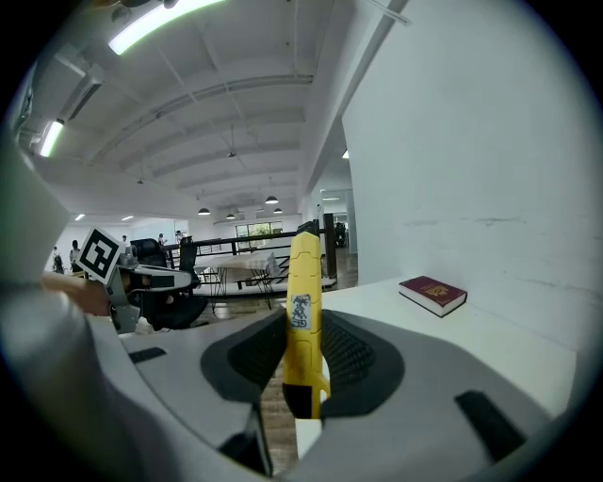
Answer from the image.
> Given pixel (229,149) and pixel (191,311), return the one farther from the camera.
pixel (229,149)
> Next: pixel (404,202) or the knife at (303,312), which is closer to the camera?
knife at (303,312)
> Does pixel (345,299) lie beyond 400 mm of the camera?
Yes.
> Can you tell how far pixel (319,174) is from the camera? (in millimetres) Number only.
2844
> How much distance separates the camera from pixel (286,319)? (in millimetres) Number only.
101
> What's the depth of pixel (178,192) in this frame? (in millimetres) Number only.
4866
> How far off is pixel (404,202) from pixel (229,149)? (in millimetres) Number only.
4992
